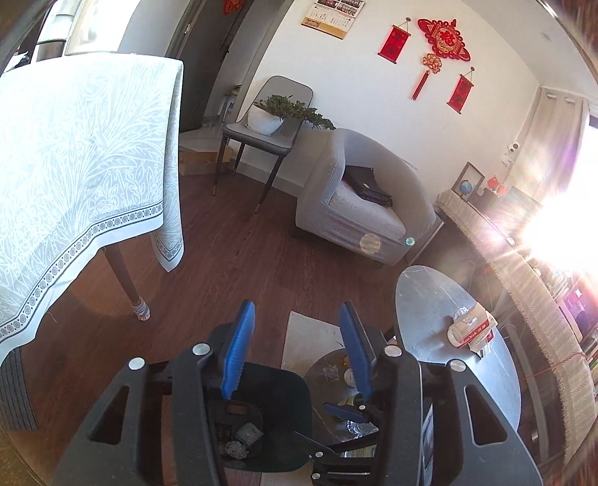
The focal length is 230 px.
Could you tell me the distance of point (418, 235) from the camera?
1.172 metres

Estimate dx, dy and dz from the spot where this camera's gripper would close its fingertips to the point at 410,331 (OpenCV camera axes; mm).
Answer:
(172, 92, 170)

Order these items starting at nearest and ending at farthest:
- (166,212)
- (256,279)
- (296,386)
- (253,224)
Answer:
(166,212) → (296,386) → (256,279) → (253,224)

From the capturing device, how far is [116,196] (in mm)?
250

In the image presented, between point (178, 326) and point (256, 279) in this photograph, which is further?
point (256, 279)

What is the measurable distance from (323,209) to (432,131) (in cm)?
113.9

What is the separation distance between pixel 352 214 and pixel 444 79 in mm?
1346

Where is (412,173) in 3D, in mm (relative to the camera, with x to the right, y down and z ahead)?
(780, -502, 1353)

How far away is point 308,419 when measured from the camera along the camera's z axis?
14.14 inches

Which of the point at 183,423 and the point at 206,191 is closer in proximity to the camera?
the point at 183,423

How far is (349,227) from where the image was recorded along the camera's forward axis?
118.3 cm

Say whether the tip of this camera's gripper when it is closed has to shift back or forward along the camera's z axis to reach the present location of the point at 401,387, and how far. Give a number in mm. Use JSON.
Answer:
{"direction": "back", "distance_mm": 73}

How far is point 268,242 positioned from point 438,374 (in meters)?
1.165

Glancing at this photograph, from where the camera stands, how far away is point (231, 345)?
0.083m

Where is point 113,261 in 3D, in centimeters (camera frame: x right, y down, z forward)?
(-43.2, 3.3, 41.0)

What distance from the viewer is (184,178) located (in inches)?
53.06

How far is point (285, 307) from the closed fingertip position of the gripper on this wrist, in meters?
0.821

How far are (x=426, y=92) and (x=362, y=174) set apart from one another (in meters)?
0.860

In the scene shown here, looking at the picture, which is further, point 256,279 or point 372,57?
point 372,57

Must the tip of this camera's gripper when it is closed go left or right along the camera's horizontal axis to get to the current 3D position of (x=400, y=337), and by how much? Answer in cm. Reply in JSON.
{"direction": "right", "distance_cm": 14.7}

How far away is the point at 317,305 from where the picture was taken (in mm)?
1003

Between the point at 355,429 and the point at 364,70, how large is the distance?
1890mm

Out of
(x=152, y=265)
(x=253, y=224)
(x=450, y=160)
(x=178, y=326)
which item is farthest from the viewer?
(x=450, y=160)

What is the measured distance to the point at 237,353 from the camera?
0.083m

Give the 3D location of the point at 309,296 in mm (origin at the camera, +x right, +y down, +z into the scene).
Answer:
(55, 220, 1028)

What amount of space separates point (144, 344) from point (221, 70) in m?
2.725

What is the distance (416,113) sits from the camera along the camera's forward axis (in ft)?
4.259
